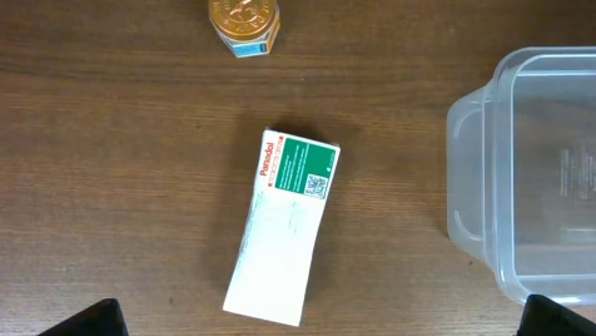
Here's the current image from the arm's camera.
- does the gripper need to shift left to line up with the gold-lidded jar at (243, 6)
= Yes.
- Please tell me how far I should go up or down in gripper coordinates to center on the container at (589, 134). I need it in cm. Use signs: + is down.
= 3.7
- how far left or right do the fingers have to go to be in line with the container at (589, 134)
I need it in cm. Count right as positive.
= 20.2
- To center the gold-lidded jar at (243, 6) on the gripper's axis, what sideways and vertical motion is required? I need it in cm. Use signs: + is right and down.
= -4.9, -5.6
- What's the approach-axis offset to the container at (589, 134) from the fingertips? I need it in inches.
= 8.8
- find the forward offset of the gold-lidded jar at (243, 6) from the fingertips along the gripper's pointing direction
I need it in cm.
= 18.8
